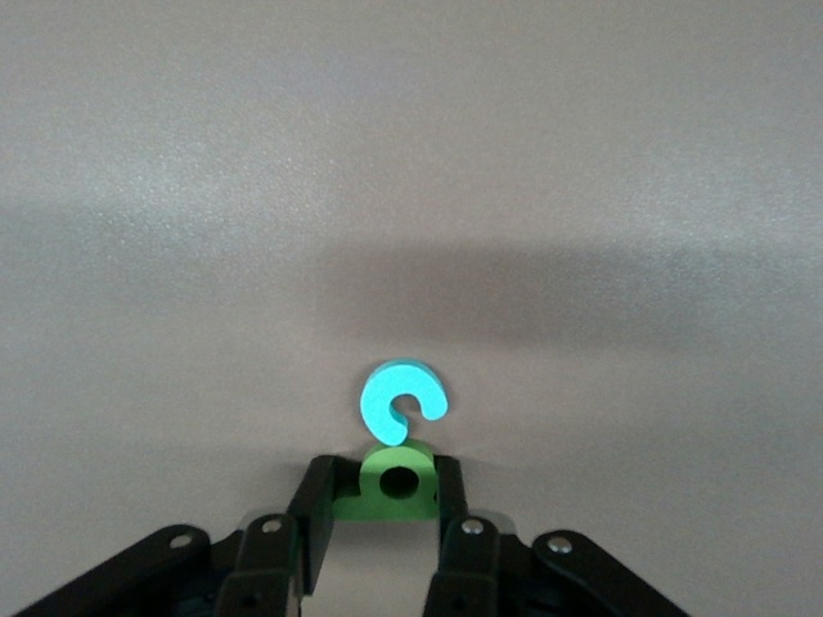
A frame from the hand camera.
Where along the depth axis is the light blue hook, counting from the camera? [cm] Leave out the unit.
15
